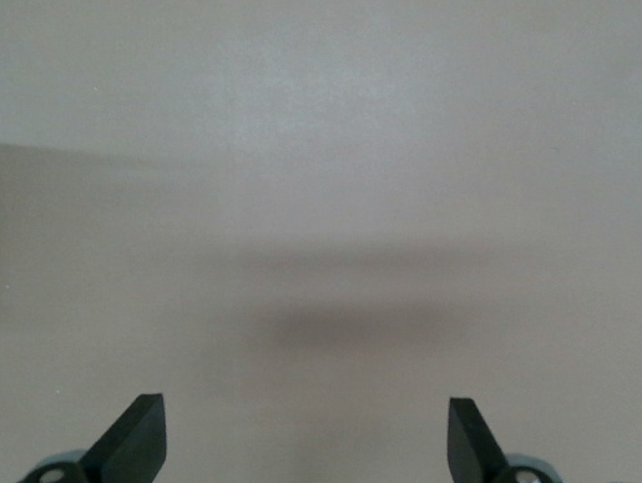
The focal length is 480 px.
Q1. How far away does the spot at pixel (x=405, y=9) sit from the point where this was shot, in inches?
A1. 20.5 inches

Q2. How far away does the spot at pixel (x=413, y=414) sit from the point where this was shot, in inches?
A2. 23.5 inches

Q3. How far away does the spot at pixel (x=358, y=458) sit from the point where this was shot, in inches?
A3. 23.9 inches

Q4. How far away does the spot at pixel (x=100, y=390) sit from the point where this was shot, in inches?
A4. 23.6 inches

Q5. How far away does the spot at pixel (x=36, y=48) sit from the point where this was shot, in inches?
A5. 21.1 inches

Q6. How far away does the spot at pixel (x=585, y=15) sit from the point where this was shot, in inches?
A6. 20.4 inches

